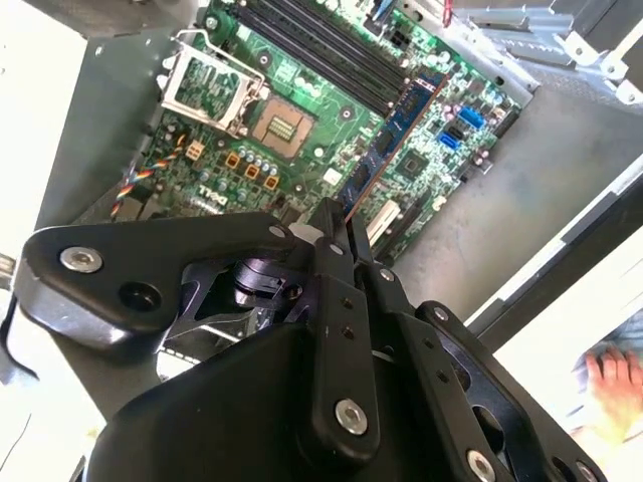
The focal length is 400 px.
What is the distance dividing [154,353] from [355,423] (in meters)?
0.037

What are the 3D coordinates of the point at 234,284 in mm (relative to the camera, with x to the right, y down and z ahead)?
(-23, 12, 105)

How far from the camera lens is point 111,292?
6.7 centimetres

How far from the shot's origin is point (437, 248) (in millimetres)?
344

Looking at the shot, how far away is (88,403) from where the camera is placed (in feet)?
0.201

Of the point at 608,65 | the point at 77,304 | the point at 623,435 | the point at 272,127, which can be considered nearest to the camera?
the point at 77,304

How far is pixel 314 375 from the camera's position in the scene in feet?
0.225

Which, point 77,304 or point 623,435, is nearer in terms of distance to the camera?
point 77,304

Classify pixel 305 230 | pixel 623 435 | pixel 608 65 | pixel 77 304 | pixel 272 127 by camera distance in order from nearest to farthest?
pixel 77 304 < pixel 305 230 < pixel 608 65 < pixel 272 127 < pixel 623 435

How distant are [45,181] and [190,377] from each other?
0.180 m

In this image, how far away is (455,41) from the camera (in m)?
0.300

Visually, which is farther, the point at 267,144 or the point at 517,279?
the point at 267,144

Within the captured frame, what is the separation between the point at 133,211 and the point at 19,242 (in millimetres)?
121

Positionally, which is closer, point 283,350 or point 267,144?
point 283,350

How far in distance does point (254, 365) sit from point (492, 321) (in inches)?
7.65

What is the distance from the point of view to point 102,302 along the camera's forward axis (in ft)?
0.213

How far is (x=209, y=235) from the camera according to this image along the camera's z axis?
94 mm

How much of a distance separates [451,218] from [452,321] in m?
0.247

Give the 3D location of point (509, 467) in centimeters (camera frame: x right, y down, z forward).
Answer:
(4.0, 4.8, 8.4)

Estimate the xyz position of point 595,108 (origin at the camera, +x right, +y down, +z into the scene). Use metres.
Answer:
(0.180, -0.086, 0.257)

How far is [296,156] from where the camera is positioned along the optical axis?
1.100ft

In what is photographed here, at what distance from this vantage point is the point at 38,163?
0.622 feet

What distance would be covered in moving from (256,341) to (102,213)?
28.6 cm
